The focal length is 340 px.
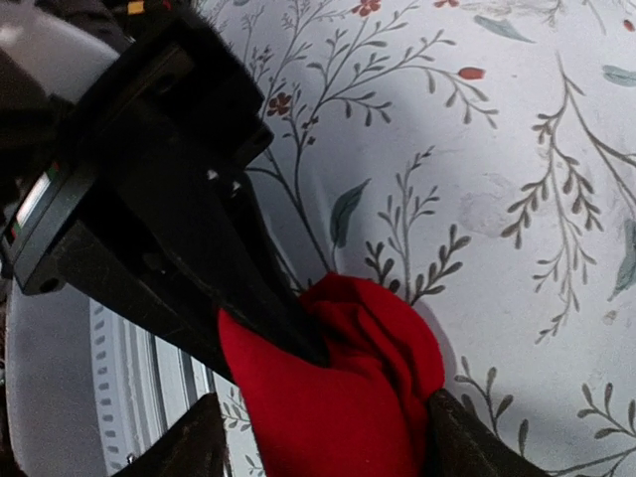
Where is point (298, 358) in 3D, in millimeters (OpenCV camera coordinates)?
(-6, 33, 88)

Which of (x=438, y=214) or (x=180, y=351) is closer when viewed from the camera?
(x=438, y=214)

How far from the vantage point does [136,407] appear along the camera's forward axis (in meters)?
0.161

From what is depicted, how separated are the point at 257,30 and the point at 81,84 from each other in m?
0.171

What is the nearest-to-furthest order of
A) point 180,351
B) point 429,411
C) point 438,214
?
point 429,411, point 438,214, point 180,351

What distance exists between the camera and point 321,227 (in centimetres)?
13.3

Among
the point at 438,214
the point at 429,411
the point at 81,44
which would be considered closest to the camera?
the point at 81,44

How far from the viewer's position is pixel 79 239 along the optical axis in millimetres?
71

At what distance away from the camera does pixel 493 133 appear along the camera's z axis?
4.24 inches

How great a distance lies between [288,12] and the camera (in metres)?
0.192

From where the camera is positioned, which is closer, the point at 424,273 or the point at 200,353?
the point at 200,353

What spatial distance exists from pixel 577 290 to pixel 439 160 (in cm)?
6.6

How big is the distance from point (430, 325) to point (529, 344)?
33 millimetres

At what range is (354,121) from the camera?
0.458 ft

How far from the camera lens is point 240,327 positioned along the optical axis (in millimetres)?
85

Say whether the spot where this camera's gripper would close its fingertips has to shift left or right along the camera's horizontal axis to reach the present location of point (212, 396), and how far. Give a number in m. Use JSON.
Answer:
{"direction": "left", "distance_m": 0.033}

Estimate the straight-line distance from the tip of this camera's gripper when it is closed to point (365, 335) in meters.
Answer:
0.026

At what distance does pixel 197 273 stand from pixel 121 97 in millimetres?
50

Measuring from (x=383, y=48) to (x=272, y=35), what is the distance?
0.286 feet

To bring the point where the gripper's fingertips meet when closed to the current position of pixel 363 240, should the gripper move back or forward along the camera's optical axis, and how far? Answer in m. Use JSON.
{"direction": "forward", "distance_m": 0.029}

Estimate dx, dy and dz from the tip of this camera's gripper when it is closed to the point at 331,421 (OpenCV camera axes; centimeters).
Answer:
(0.2, -0.7, -1.8)

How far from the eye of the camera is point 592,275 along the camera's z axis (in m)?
0.080

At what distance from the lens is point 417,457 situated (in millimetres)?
83

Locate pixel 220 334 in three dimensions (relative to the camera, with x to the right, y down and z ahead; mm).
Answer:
(-27, 26, 86)

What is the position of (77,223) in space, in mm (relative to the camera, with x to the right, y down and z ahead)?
(-61, -3, 70)

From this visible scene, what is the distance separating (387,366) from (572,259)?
0.067 metres

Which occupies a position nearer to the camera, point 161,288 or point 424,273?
point 161,288
